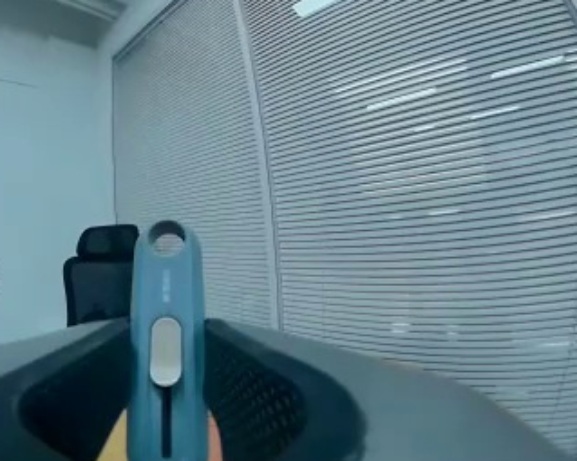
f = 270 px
Estimate depth: point 9,0. (Unit: cm) Round it. Looks like 82 cm.
Checking: how far is point 198,28 from point 207,107 in cm? Round it. 45 cm
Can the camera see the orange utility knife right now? nope
